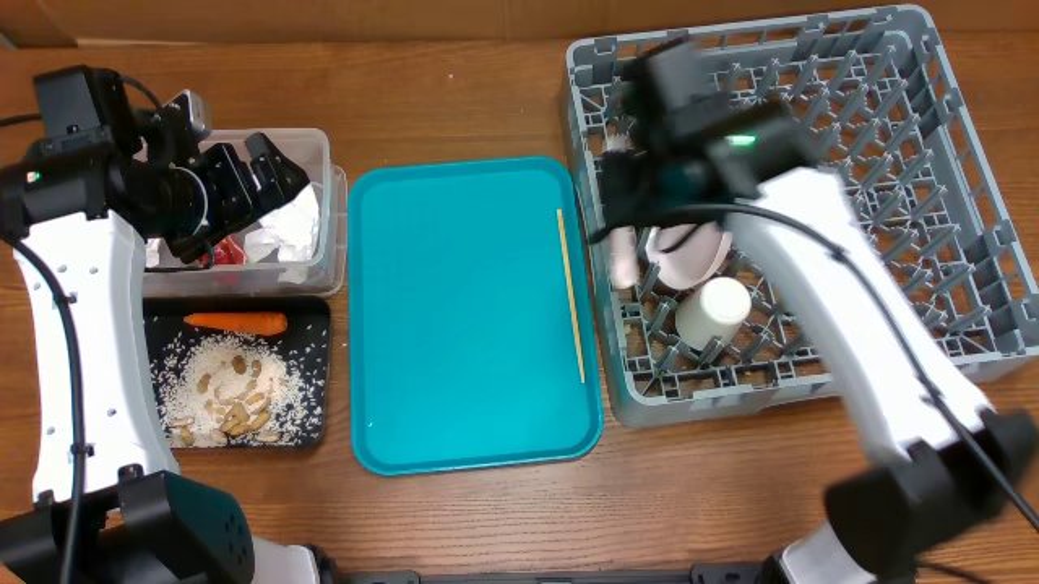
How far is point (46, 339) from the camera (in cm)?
43.3
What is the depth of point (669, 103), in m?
0.54
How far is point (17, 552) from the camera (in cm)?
38.4
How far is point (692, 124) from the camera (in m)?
0.54
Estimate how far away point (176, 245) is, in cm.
66.5
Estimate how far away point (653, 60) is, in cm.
53.7
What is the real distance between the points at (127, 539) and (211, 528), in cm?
5.7
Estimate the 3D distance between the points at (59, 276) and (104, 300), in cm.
3.3
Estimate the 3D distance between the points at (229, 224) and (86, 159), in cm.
16.8
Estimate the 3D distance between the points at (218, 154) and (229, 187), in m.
0.03
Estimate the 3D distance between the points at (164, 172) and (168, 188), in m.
0.02
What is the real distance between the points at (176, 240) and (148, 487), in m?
0.33
